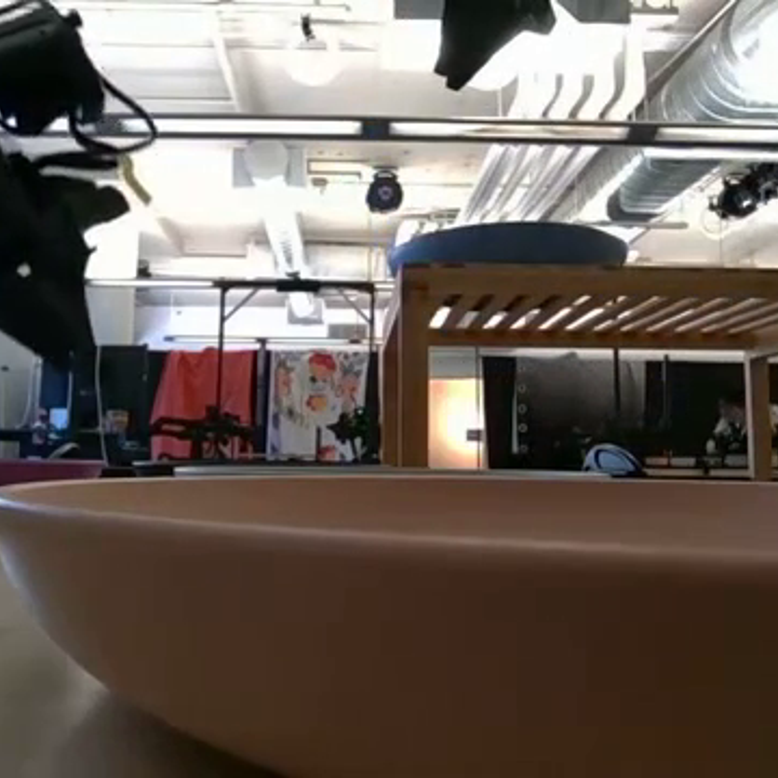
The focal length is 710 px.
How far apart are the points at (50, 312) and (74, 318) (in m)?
0.02
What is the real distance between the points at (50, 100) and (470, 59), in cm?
30.3
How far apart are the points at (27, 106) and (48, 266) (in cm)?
11.0
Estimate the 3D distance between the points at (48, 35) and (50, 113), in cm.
4.8
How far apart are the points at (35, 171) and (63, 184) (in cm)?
2.2
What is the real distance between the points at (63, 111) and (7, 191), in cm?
7.1
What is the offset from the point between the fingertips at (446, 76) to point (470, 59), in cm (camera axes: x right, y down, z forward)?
1.8, -1.4, 0.3
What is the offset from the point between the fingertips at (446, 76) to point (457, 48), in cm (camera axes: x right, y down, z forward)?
0.4, -1.0, -2.4
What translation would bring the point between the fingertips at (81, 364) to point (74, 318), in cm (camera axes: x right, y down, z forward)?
0.4, -3.0, -2.3
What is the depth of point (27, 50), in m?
0.45
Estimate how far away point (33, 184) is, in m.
0.48
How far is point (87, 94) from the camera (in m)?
0.48
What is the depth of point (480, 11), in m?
0.49
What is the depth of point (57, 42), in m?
0.46
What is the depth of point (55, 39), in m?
0.46
